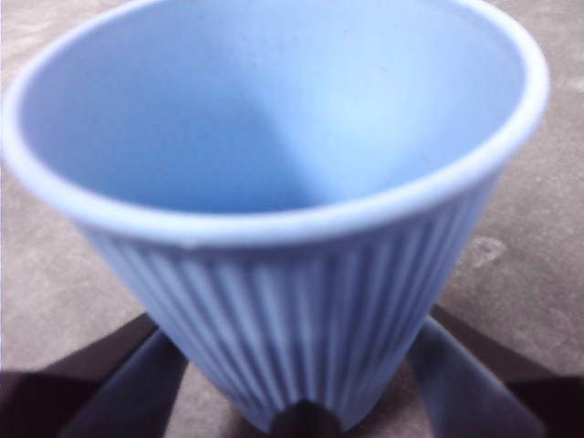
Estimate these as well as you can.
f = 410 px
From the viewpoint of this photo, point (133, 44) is 9cm away.
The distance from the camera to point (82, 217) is 5cm.
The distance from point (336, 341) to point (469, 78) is 5cm.
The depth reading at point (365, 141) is 10cm.
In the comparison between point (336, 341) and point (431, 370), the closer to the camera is point (336, 341).
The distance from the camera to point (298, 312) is 6cm.
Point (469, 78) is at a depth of 7cm.
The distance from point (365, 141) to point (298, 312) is 6cm.
